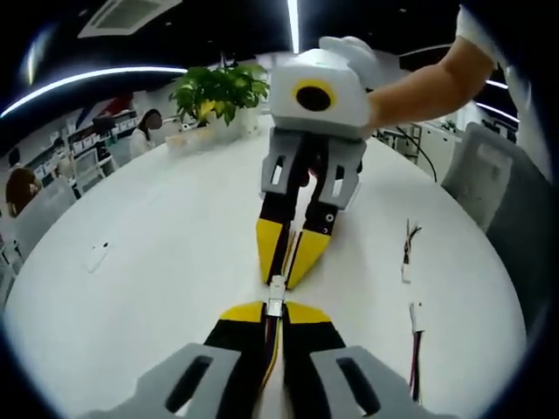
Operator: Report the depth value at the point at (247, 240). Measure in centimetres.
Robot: 18.8 centimetres
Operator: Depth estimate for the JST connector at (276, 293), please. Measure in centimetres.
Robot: 12.7 centimetres
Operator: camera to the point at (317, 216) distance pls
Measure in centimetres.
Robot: 13.2 centimetres
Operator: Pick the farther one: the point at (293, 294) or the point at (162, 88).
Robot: the point at (162, 88)
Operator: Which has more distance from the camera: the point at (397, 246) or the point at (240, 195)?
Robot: the point at (240, 195)
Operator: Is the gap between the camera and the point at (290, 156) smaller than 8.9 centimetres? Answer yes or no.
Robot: no
